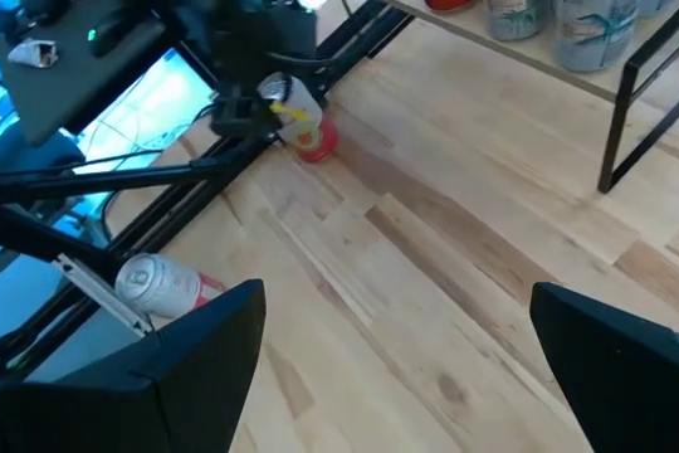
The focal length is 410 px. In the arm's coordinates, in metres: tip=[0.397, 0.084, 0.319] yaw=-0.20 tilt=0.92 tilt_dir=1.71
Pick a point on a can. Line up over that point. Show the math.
Can: pixel (162, 287)
Going straight down, the gripper lands at: (522, 398)
Gap right in the image ≈ -0.347 m
Gap up in the image ≈ 0.114 m
Image right, in the arm's axes = (cos(yaw), sin(yaw)) = (cos(-0.20), sin(-0.20)) = (0.980, -0.199)
Image up, in the arm's axes = (-sin(yaw), cos(yaw)) = (0.199, 0.980)
Move = gap right × image right + gap up × image up = -0.347 × (0.980, -0.199) + 0.114 × (0.199, 0.980) = (-0.317, 0.181) m
Target = tip + move = (0.397, 0.084) + (-0.317, 0.181) = (0.080, 0.265) m
Length of the move = √((-0.317)² + 0.181²) = 0.365 m
Lined up before moving (within 0.02 m)? 0.365 ≥ 0.02, so no
